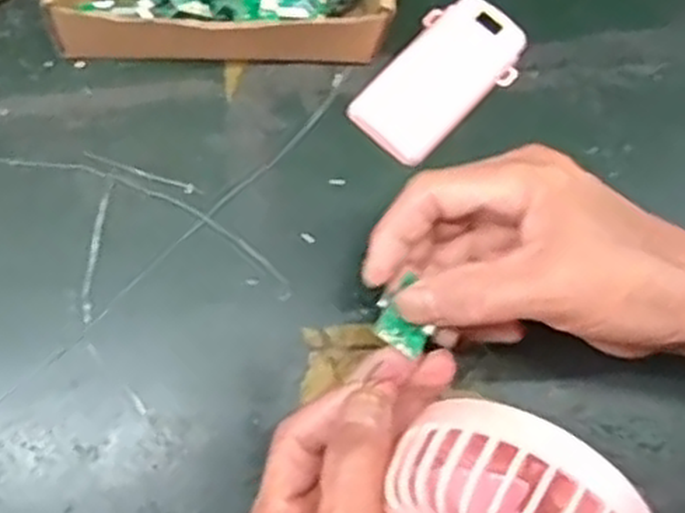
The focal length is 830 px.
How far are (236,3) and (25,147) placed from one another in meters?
0.13

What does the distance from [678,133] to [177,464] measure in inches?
11.72

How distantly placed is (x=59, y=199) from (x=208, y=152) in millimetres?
76

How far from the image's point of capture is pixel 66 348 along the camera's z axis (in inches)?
14.53

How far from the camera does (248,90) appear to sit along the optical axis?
16.31 inches

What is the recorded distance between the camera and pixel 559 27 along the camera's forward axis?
464 millimetres

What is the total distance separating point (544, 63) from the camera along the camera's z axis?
43.9 cm

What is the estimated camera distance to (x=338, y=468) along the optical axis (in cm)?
29.9

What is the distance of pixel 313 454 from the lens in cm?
32.2

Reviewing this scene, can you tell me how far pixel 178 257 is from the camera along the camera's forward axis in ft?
1.27

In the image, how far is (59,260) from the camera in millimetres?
379

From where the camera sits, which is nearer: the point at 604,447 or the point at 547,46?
the point at 604,447

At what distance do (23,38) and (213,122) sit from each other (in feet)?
0.36

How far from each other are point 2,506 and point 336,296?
0.577ft

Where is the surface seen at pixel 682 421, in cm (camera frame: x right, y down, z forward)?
(15.1, 7.3, 41.0)

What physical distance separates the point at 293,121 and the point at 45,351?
0.16m

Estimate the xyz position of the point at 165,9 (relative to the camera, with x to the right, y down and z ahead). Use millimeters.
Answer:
(-91, -128, 412)

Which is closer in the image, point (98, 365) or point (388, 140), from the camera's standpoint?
point (98, 365)

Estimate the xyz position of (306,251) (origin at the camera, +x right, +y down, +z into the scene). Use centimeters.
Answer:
(-1.9, -0.3, 40.0)

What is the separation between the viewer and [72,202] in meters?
0.39

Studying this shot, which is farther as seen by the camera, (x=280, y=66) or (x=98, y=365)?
(x=280, y=66)
